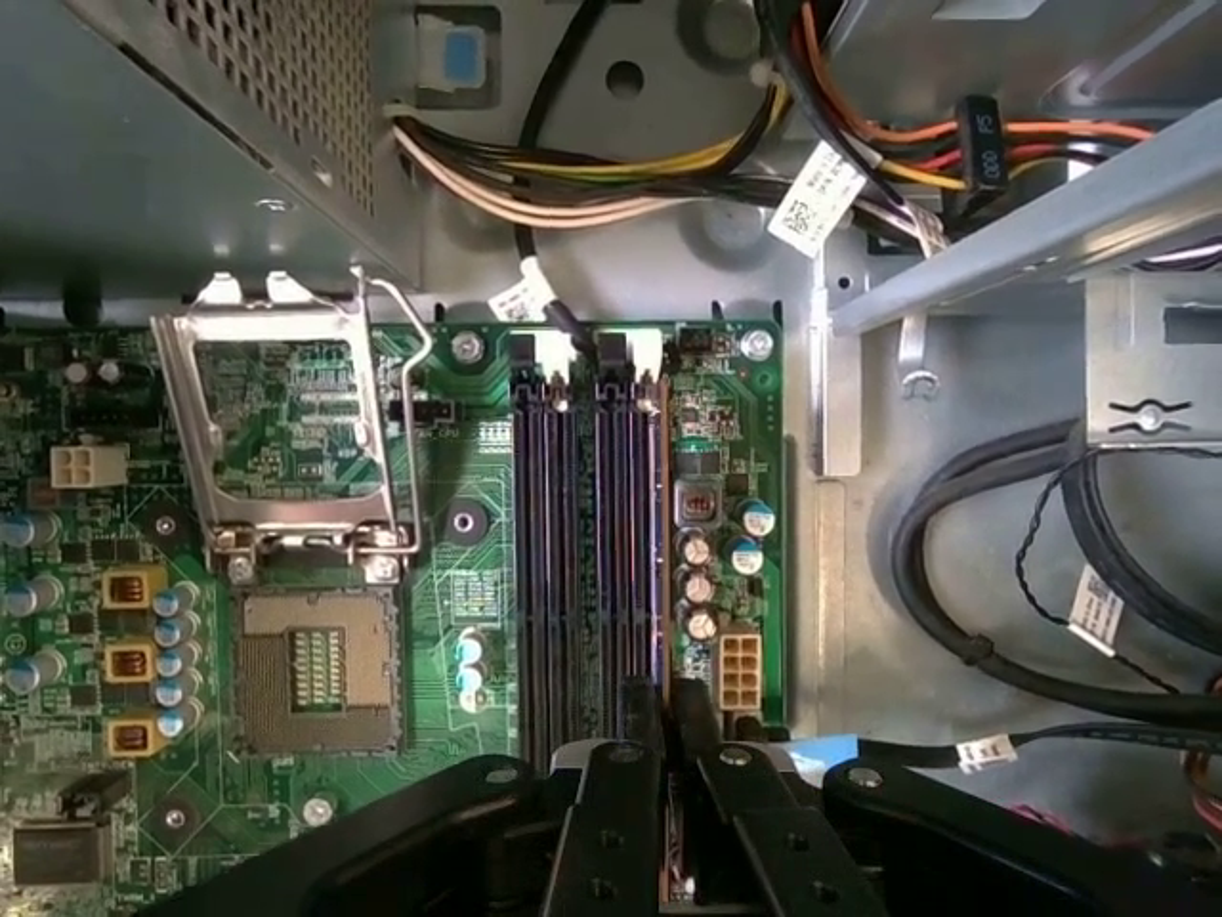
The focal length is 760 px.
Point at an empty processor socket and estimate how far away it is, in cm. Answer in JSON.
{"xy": [316, 669], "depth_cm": 19.0}
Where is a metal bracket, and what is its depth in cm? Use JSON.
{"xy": [995, 268], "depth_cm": 11.7}
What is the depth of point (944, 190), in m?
0.166
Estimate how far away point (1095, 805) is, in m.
0.209
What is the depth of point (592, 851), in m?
0.083
